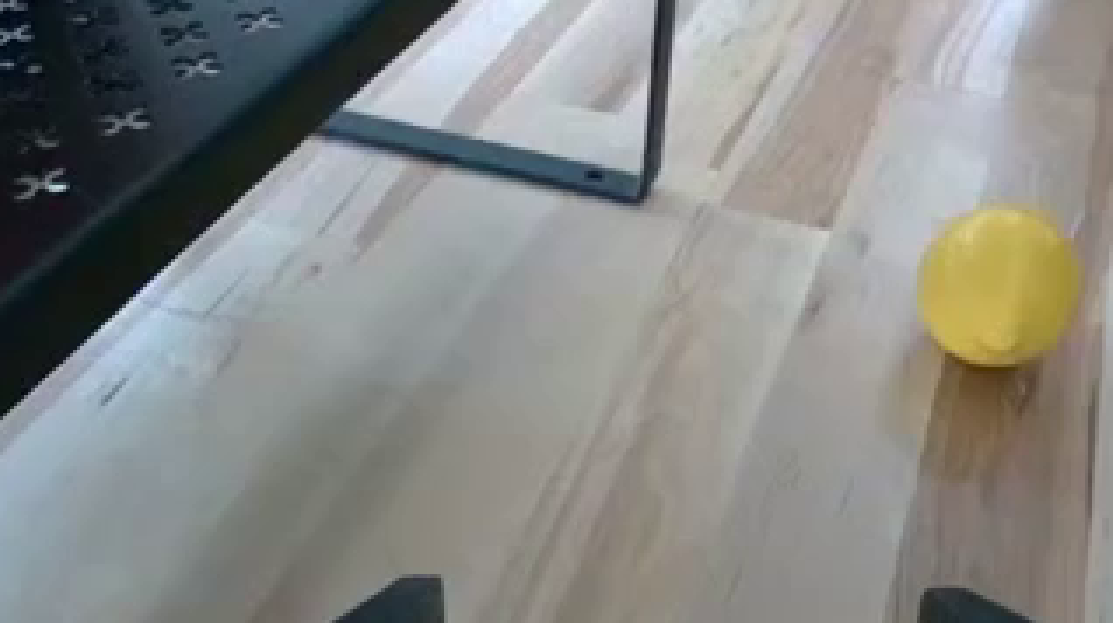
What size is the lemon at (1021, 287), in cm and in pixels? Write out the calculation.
Actual span ≈ 4.3 cm
Endpoints: (918, 287), (1079, 287)
Span in pixels = 1079 - 918 = 161 px
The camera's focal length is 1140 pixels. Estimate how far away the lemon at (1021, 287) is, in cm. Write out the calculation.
Distance from the camera = focal length · actual span / span in pixels = 1140 · 4.3 / 161 = 30.4 cm
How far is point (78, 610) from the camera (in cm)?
26.5
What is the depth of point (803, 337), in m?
0.341
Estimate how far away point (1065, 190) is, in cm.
39.8
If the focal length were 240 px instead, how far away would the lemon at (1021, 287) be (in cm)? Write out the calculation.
Distance from the camera = focal length · actual span / span in pixels = 240 · 4.3 / 161 = 6.4 cm
